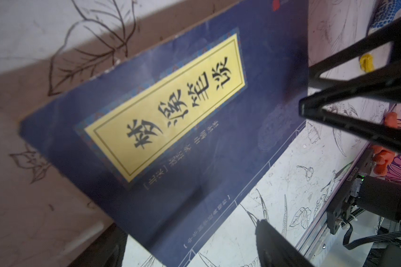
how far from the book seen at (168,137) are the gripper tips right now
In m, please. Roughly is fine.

Roughly 0.05 m

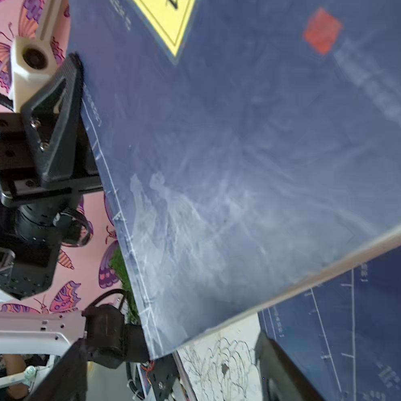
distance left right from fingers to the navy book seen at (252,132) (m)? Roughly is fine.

0.02 m to the right

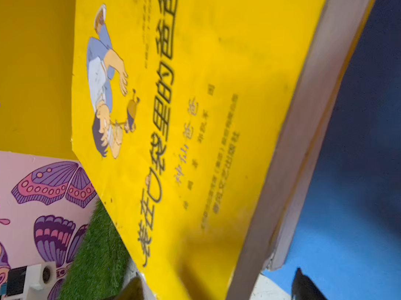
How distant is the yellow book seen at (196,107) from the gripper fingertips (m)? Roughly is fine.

Roughly 0.07 m

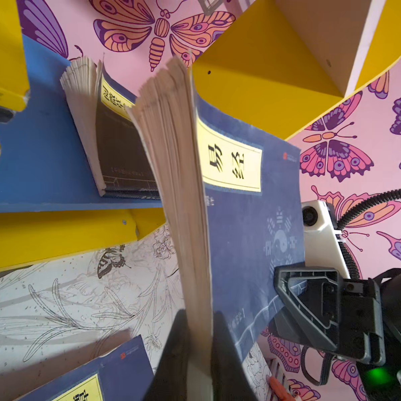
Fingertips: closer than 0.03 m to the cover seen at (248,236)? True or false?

False

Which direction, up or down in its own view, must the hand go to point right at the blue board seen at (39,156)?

Up

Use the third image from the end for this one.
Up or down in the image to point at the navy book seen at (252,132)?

Up

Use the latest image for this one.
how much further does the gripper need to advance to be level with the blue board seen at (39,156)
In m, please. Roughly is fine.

Roughly 0.13 m

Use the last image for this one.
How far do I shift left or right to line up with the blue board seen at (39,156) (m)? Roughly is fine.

0.13 m to the left

